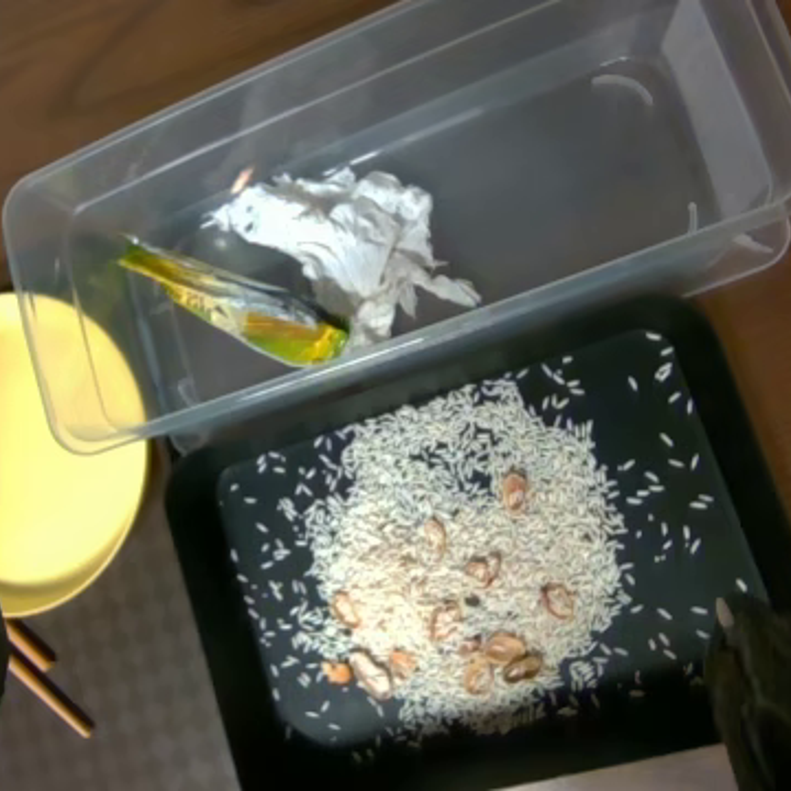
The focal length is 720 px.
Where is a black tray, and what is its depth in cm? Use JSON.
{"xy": [750, 548], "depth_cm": 32.4}
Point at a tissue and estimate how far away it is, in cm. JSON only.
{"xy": [343, 238], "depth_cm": 36.0}
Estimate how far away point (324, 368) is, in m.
0.328
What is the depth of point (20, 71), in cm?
45.2
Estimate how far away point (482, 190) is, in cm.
37.0
